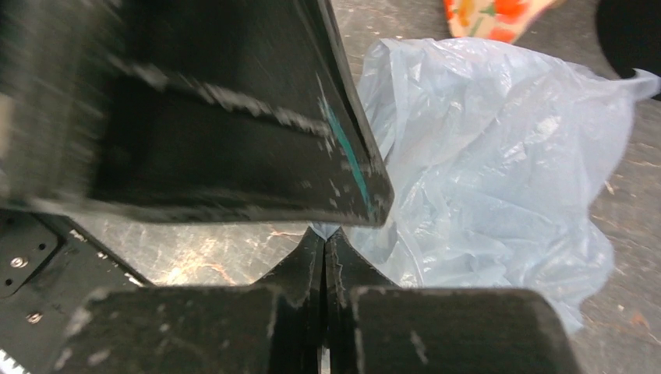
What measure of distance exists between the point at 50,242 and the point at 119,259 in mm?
62

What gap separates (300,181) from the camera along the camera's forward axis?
0.265 ft

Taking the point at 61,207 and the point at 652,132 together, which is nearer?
the point at 61,207

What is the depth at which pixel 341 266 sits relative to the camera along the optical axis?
0.298 feet

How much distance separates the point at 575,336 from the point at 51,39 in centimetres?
44.8

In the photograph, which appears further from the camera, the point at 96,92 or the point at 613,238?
the point at 613,238

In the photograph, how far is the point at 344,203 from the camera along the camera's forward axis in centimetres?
9.8

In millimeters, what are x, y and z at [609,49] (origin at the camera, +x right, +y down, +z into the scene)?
(330, -163, 392)

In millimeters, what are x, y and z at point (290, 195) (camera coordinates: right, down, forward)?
(-9, 2, 79)

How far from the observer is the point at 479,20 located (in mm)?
310

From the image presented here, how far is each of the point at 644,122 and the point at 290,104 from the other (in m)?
0.493

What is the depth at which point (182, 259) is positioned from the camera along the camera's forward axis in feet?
1.079

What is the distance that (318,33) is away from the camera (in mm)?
76

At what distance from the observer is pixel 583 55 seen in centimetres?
39.8

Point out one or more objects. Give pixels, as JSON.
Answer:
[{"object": "bag", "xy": [499, 155]}]

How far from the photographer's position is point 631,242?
1.189ft

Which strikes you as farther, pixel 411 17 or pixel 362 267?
pixel 411 17

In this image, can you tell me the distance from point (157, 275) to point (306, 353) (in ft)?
1.034
